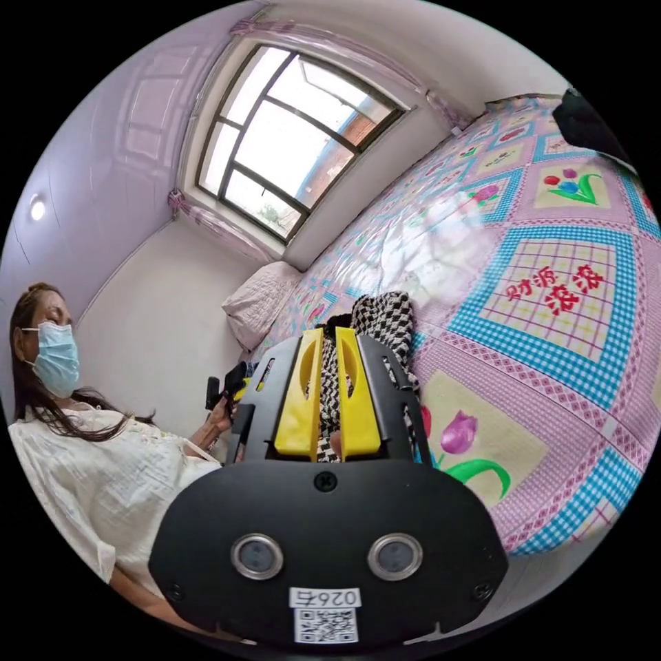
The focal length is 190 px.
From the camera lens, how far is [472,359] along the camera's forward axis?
21.0cm

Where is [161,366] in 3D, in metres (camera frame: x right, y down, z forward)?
(-2.025, 0.374, 1.772)

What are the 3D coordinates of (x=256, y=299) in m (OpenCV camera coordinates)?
(-0.871, -0.411, 2.143)

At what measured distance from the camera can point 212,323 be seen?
87.72 inches

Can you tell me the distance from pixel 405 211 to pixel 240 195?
243.1 cm

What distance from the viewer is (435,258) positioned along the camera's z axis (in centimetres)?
38.9

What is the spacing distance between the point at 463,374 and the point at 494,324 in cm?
8.0

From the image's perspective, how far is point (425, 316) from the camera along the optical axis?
1.069ft

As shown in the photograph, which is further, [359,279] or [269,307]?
[269,307]

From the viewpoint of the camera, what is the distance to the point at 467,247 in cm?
31.3

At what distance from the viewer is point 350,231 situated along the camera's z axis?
161.1 cm

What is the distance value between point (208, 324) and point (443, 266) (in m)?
2.584

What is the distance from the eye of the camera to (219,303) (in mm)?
2334

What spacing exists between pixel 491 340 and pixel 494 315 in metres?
0.039

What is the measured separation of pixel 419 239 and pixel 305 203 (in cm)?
206.5

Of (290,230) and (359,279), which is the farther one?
(290,230)

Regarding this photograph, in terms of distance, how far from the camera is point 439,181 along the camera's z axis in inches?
24.14

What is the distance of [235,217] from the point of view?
221.5cm

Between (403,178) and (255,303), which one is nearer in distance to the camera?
(403,178)

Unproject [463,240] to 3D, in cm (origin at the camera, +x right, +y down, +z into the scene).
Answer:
(28.6, -20.5, 33.5)

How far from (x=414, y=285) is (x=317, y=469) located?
42.9 cm

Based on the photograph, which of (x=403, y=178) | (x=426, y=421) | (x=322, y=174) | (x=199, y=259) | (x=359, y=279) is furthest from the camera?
(x=199, y=259)

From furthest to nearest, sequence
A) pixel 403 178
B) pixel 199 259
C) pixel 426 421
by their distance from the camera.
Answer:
1. pixel 199 259
2. pixel 403 178
3. pixel 426 421
